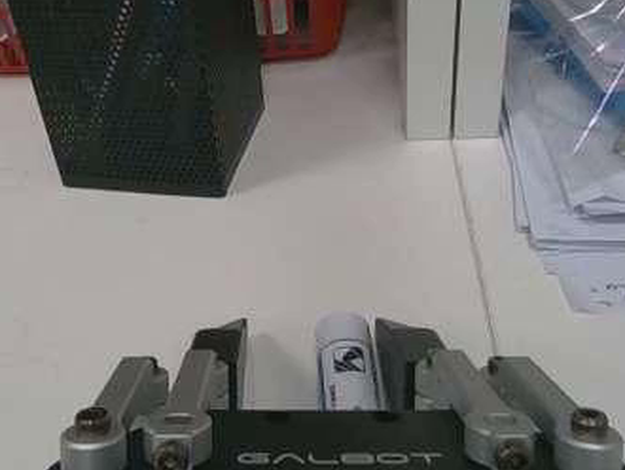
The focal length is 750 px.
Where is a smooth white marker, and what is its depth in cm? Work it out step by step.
Position in the image: (341, 362)
Opposite edges: (316, 364), (373, 360)
Span in the image = √((373 − 316)² + (364 − 360)²) = 57 px
Real span ≈ 1.6 cm
Depth = focal length × real span / span in the image = 750 × 1.6 / 57 = 21.1 cm
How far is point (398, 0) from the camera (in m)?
0.33
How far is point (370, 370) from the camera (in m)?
0.20
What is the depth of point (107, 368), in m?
0.23
